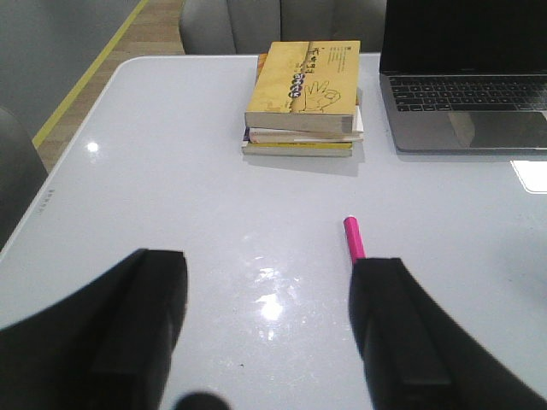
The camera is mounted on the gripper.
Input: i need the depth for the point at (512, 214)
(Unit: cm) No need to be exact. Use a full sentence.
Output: The z-distance from the camera to the point at (512, 214) is 49 centimetres.
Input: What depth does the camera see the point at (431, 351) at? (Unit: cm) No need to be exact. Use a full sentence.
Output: From the viewpoint of this photo, the point at (431, 351) is 8 centimetres away.
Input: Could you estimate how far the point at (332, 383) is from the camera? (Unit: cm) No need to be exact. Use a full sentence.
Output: From the lens, the point at (332, 383) is about 37 centimetres away.
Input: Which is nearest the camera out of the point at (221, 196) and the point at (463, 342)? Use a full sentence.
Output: Between the point at (221, 196) and the point at (463, 342), the one that comes first in depth is the point at (463, 342).
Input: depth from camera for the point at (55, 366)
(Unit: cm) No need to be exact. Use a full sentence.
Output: The z-distance from the camera to the point at (55, 366) is 7 centimetres.
